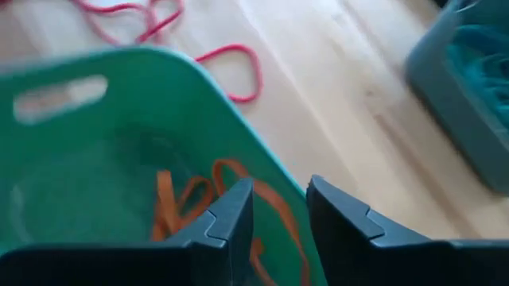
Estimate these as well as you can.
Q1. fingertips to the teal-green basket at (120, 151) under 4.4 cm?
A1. nope

